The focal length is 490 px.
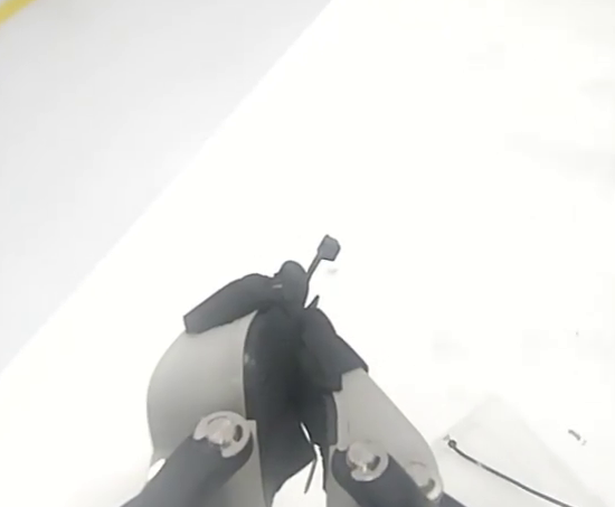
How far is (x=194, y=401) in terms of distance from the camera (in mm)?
103

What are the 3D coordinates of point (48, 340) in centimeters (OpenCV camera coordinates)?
(-21.1, 7.4, 39.3)

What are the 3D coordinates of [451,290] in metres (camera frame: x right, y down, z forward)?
(0.112, 0.033, 0.392)

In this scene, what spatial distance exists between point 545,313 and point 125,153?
1.369 metres

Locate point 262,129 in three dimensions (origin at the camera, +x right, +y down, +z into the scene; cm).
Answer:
(-4.7, -11.7, 52.1)

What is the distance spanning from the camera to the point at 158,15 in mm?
1885

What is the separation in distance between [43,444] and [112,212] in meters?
1.114

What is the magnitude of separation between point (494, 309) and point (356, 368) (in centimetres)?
29.7

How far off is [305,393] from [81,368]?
319 millimetres

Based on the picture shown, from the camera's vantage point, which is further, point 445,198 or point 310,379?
point 445,198

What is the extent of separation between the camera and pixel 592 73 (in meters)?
0.529

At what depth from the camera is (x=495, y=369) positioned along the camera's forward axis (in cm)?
34.9

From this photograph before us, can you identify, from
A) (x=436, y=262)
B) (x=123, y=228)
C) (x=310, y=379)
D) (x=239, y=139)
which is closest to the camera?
(x=310, y=379)

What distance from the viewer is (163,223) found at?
0.457 meters

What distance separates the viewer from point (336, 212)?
450mm

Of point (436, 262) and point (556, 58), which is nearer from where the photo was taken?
point (436, 262)

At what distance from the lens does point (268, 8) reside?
1.849m

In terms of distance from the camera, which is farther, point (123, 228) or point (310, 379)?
point (123, 228)

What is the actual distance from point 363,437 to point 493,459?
264 millimetres

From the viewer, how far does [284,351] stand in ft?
0.397

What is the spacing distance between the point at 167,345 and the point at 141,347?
0.021 m

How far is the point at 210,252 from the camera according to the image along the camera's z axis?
1.420 ft

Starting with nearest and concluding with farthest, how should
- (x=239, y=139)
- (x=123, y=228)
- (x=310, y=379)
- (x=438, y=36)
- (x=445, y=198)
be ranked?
1. (x=310, y=379)
2. (x=445, y=198)
3. (x=239, y=139)
4. (x=438, y=36)
5. (x=123, y=228)
